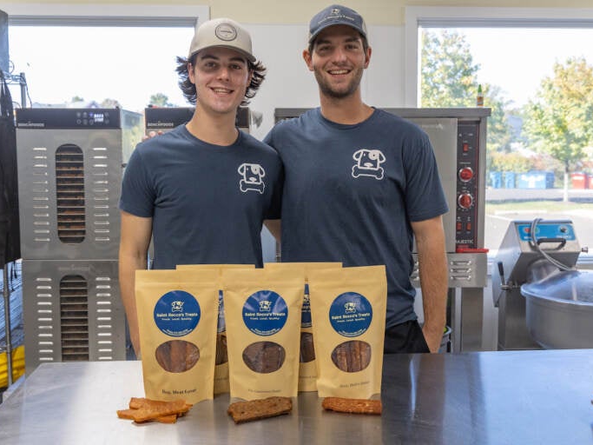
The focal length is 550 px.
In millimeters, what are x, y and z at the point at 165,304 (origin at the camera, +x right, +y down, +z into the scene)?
(-255, 160, 1084)

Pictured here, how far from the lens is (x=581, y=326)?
250 cm

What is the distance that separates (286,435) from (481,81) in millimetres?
3121

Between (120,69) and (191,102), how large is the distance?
187 centimetres

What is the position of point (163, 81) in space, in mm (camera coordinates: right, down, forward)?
(-833, -885, 3490)

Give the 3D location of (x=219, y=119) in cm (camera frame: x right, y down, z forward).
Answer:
(-22, -30, 161)

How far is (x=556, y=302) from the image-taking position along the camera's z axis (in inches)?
101

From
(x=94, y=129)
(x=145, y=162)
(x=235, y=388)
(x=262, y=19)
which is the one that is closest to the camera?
(x=235, y=388)

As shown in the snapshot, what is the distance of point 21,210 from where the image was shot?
2721 millimetres

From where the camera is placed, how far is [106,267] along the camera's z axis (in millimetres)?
2744

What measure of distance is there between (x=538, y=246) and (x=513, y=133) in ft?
3.48

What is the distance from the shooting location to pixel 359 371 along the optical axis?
1108 millimetres

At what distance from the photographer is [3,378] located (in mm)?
2918

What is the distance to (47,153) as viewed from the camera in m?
2.69

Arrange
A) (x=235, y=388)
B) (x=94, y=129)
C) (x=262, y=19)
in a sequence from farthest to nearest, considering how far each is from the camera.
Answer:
(x=262, y=19) > (x=94, y=129) > (x=235, y=388)

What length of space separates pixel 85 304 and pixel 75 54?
1.62 metres

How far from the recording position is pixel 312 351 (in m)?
1.15

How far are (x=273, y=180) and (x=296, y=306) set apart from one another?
641 mm

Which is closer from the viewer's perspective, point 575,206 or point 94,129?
point 94,129

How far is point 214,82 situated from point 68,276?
1.65m

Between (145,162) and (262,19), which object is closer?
(145,162)

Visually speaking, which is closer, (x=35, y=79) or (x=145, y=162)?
(x=145, y=162)

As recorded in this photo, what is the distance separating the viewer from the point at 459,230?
2.87m
